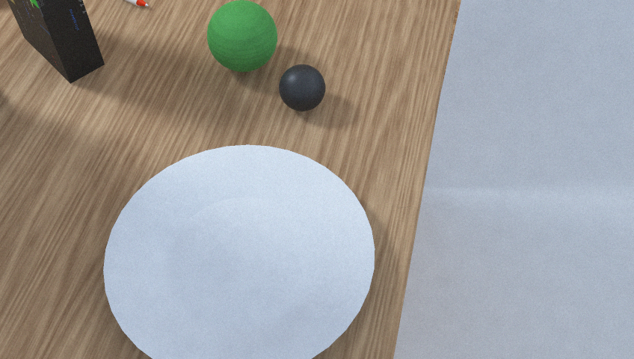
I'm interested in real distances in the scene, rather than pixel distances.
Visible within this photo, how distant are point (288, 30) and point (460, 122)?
810 mm

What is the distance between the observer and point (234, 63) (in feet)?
2.03

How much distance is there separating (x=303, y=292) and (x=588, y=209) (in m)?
0.95

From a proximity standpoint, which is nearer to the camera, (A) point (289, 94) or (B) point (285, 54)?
(A) point (289, 94)

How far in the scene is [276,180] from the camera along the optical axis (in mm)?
562

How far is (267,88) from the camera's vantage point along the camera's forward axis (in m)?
0.64

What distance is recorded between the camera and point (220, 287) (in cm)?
51.0

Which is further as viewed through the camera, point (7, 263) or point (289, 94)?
point (289, 94)

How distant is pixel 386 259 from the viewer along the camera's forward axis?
1.739ft

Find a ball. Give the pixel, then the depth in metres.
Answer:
(241, 36), 0.602 metres

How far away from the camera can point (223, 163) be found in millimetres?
567

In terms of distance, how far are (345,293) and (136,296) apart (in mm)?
156

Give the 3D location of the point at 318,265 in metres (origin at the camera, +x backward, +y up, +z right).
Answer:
(-0.521, -0.067, 0.001)

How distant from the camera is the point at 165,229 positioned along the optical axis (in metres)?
0.54

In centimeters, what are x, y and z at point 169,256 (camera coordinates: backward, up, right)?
(-52.6, -6.1, -11.6)

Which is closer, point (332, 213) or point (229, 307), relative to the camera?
point (229, 307)

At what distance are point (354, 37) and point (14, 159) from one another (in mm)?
344

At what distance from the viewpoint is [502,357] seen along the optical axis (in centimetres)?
111.6
